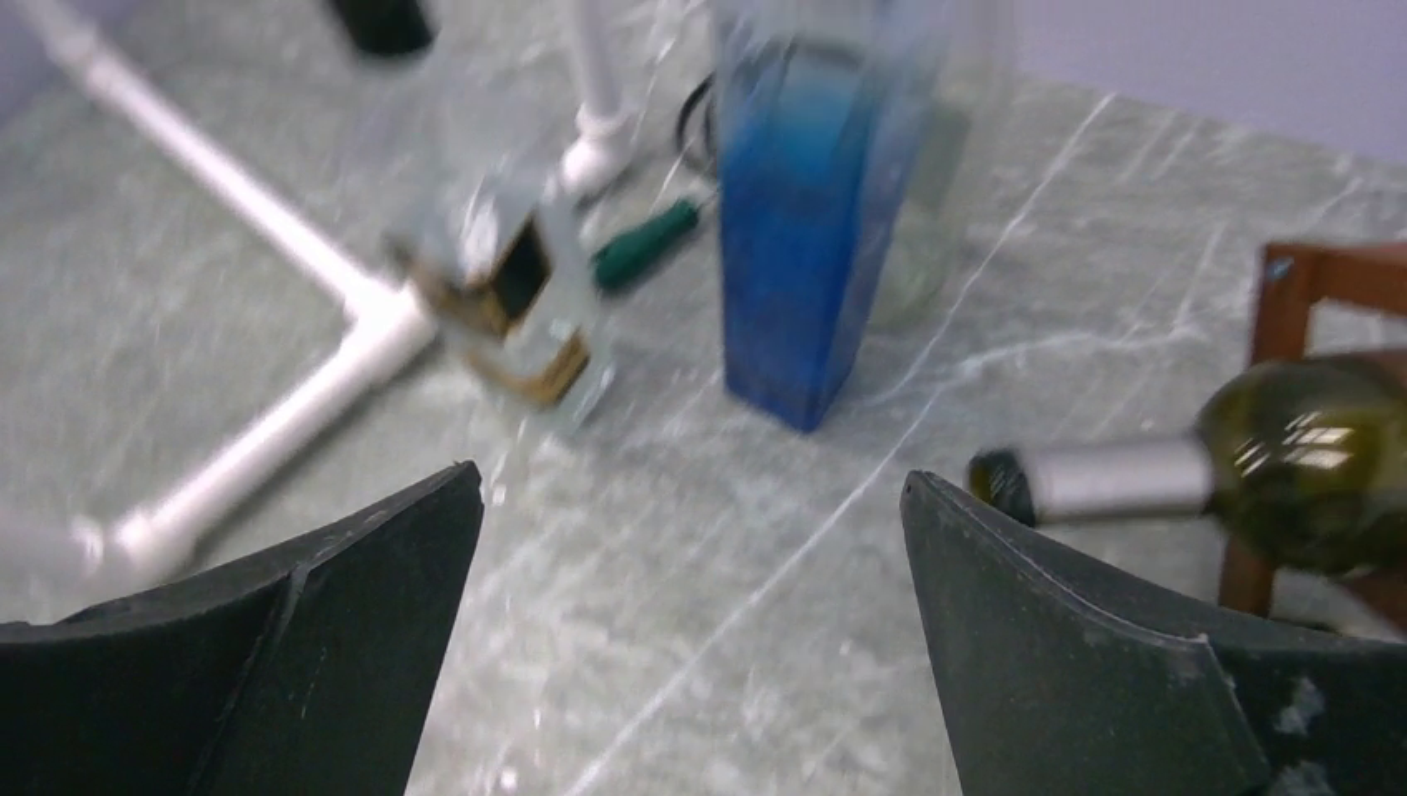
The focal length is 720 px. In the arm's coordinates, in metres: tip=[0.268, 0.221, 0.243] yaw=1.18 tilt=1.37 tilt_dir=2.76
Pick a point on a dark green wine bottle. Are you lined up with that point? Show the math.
Dark green wine bottle: at (1286, 460)
Spot straight below the gripper: (732, 659)
Offset right in the image ~ 0.181 m
Offset up in the image ~ 0.034 m
Image right, in the arm's axes = (cos(yaw), sin(yaw)) = (cos(1.18), sin(1.18)) = (0.381, 0.925)
Image up, in the arm's axes = (-sin(yaw), cos(yaw)) = (-0.925, 0.381)
Move = offset right * image right + offset up * image up = 0.181 * (0.381, 0.925) + 0.034 * (-0.925, 0.381) = (0.038, 0.180) m
Goal = tip + move = (0.268, 0.221) + (0.038, 0.180) = (0.306, 0.401) m
Distance to move = sqrt(0.038**2 + 0.180**2) = 0.184 m
Lined up (within 0.02 m)? 0.184 >= 0.02, so no
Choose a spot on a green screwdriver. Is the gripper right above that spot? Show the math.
Green screwdriver: at (623, 261)
Spot straight below the gripper: (732, 659)
Offset right in the image ~ -0.065 m
Offset up in the image ~ 0.232 m
Image right, in the arm's axes = (cos(yaw), sin(yaw)) = (cos(1.18), sin(1.18)) = (0.381, 0.925)
Image up, in the arm's axes = (-sin(yaw), cos(yaw)) = (-0.925, 0.381)
Move = offset right * image right + offset up * image up = -0.065 * (0.381, 0.925) + 0.232 * (-0.925, 0.381) = (-0.239, 0.028) m
Goal = tip + move = (0.268, 0.221) + (-0.239, 0.028) = (0.029, 0.249) m
Distance to move = sqrt((-0.239)**2 + 0.028**2) = 0.241 m
Lined up (within 0.02 m)? 0.241 >= 0.02, so no
